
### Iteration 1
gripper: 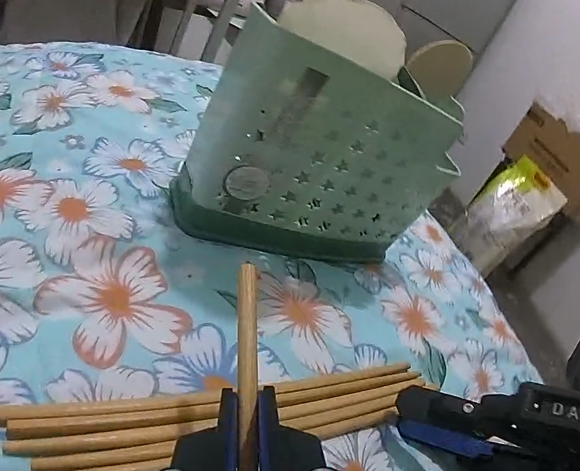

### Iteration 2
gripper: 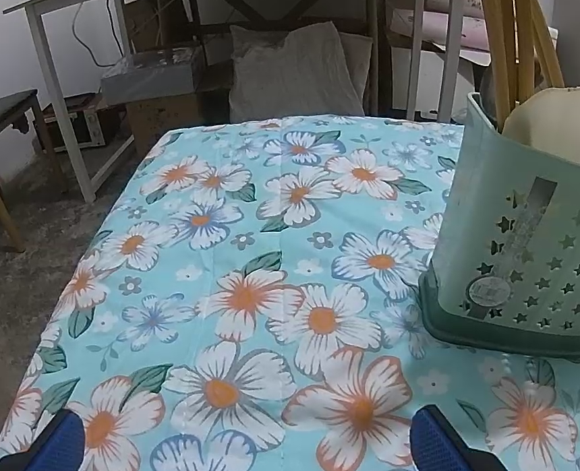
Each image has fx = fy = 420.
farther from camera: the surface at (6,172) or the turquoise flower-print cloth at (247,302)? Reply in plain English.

The surface at (6,172), by depth.

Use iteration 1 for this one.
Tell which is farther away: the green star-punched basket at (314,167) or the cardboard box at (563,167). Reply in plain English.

That's the cardboard box.

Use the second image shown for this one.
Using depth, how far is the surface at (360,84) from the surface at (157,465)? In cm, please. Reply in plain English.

151.6 cm

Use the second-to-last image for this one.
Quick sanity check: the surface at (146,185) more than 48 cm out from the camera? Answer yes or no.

No

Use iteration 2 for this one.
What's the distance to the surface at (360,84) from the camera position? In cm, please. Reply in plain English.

The depth is 148.1 cm.

